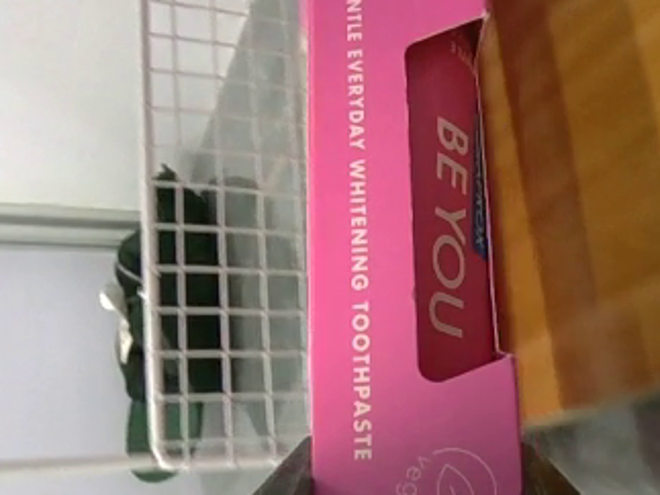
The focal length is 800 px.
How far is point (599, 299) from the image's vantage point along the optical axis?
0.494ft

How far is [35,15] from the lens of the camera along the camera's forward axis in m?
0.497

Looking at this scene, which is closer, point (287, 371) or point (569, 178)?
point (569, 178)

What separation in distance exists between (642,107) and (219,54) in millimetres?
420

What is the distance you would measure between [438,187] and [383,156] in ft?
0.034

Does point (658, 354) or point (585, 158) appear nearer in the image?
point (658, 354)

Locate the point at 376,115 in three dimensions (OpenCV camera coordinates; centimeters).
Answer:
(0.8, -2.2, 13.7)

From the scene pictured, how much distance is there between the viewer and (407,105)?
0.138 m

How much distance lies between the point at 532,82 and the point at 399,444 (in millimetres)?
97

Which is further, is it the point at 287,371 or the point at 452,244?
the point at 287,371

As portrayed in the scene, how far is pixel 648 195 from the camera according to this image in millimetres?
140

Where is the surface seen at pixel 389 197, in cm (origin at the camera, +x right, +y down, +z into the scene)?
(1.0, -0.8, 13.1)

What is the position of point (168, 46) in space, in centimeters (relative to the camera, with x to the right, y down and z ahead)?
(-9.7, -12.2, 52.7)

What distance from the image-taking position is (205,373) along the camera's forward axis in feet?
1.653

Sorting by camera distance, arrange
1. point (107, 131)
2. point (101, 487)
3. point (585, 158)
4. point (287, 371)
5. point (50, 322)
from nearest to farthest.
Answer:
point (585, 158) → point (287, 371) → point (107, 131) → point (101, 487) → point (50, 322)

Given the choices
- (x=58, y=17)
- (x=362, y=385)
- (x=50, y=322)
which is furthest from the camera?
(x=50, y=322)

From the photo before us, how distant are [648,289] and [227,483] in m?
0.436

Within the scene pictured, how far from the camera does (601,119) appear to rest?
0.154m

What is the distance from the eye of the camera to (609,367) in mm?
147

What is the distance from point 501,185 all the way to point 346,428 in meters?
0.089

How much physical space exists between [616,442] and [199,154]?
1.648 ft

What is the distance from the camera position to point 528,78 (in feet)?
0.590

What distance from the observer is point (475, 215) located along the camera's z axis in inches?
5.35
